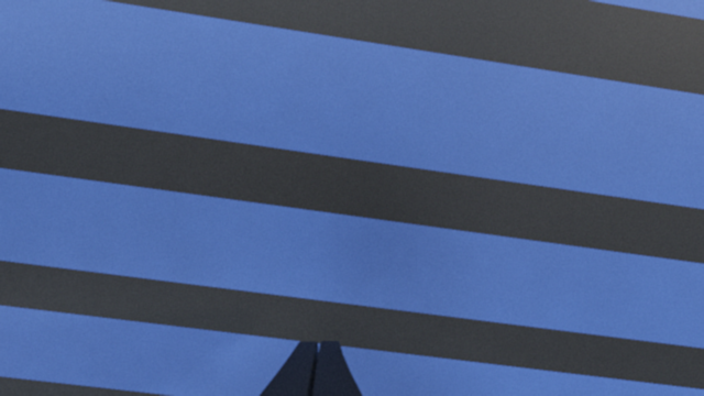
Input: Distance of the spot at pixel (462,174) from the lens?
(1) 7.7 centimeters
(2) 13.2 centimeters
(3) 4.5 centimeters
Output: 2
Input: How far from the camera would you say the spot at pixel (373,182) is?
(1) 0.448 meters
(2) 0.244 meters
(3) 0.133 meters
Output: 3
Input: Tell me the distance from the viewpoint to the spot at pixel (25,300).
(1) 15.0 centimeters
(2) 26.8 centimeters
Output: 1
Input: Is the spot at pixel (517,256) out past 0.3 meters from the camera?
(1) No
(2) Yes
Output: 1
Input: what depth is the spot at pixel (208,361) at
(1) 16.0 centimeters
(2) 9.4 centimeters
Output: 1
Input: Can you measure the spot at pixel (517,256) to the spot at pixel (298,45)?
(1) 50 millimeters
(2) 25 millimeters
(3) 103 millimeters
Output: 3
